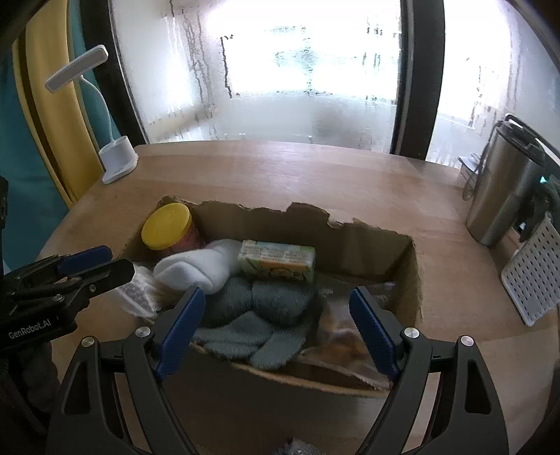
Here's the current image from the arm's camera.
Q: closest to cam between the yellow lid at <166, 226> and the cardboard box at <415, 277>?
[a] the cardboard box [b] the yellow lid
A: a
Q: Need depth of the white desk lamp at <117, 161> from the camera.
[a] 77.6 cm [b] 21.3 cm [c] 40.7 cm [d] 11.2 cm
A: c
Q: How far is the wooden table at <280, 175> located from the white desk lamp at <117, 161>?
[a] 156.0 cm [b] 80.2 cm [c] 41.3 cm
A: c
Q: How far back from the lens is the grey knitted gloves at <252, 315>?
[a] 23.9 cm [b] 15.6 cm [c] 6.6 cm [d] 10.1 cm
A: b
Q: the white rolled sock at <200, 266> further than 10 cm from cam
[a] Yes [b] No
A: a
